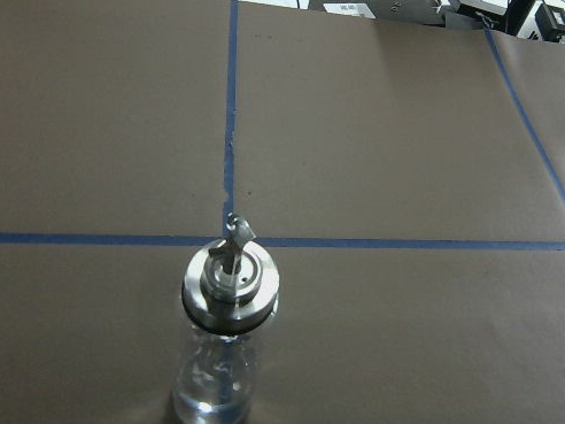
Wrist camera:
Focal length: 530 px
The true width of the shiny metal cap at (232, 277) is 2.1 inches.
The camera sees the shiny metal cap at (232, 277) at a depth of 11.1 inches.
